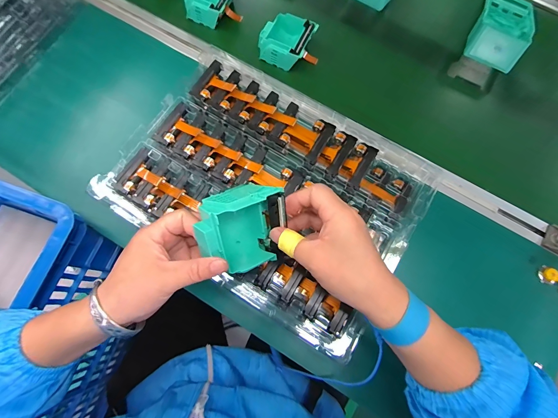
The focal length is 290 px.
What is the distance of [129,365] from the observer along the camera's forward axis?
0.52m

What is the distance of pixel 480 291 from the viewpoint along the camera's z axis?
0.47 m

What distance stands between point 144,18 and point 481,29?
57.0 cm

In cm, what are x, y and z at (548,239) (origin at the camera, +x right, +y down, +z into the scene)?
(38.1, 4.4, 41.5)

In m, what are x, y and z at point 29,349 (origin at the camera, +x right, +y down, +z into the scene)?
(-0.209, 0.118, 0.246)

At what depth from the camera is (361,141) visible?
15.99 inches

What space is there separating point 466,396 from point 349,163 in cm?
27.3

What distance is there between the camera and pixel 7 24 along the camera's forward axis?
43.2 cm

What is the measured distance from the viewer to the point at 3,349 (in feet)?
0.79

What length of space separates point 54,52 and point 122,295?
0.48 m

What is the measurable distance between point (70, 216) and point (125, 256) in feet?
0.52

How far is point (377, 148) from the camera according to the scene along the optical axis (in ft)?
1.32

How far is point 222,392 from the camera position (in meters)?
0.32

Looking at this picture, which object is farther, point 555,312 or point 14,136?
point 14,136

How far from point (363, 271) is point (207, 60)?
38.2 cm

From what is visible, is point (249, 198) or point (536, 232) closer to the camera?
point (249, 198)

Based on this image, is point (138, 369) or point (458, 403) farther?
point (138, 369)

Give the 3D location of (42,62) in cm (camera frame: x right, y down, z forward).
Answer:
(-39.1, -24.2, 48.4)

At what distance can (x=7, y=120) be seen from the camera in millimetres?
467

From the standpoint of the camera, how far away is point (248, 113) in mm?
413

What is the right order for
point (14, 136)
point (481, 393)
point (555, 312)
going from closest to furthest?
point (481, 393), point (555, 312), point (14, 136)

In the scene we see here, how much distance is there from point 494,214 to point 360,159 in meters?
0.22

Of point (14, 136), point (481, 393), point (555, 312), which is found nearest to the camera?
point (481, 393)
